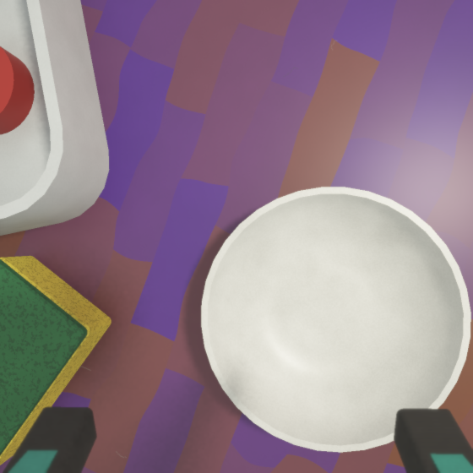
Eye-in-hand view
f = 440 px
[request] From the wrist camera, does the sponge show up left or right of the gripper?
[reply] left
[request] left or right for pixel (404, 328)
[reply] right
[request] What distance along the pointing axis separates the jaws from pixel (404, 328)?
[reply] 11.9 cm
